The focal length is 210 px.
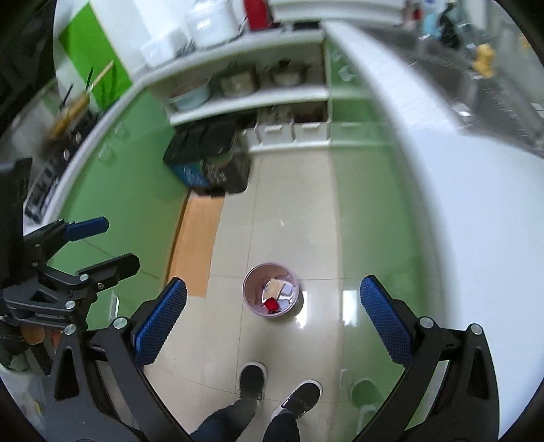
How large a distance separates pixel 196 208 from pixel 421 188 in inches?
49.99

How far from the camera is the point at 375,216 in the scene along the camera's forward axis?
0.346 metres

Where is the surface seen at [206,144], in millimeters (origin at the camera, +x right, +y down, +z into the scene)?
(-325, -376, 962)

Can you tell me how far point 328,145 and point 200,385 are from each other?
1.508 m

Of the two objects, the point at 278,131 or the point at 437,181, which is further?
the point at 278,131

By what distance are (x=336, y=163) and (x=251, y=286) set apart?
28.12 inches

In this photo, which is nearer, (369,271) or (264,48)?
(369,271)

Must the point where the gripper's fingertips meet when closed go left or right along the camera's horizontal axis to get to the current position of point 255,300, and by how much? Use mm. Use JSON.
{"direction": "left", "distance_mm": 73}

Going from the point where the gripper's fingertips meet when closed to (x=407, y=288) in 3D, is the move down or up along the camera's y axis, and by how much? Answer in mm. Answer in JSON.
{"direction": "down", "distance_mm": 38}

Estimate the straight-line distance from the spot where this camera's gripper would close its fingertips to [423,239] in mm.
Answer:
130

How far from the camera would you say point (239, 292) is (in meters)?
0.957

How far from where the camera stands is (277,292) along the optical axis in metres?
0.882

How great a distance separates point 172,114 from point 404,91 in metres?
1.259

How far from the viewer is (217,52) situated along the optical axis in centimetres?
67.1

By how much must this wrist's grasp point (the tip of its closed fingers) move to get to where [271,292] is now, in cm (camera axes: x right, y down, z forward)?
(-0.3, 28.1, 75.8)

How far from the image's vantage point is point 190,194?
1.326 m

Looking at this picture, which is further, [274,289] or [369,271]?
[274,289]

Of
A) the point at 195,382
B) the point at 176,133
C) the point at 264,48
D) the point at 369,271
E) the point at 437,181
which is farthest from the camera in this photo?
the point at 176,133

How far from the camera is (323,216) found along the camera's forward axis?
105.6 centimetres

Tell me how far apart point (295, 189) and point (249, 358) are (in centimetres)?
91.4

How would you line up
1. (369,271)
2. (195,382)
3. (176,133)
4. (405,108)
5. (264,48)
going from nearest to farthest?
(405,108) < (369,271) < (264,48) < (195,382) < (176,133)

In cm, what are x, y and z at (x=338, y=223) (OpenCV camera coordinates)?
(33.5, 1.5, 101.9)

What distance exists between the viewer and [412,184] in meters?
0.161

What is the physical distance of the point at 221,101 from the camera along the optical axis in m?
1.048

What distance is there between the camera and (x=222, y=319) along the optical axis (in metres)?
0.904

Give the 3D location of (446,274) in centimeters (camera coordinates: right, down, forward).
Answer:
(12.1, 3.8, 10.4)

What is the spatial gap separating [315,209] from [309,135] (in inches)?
17.57
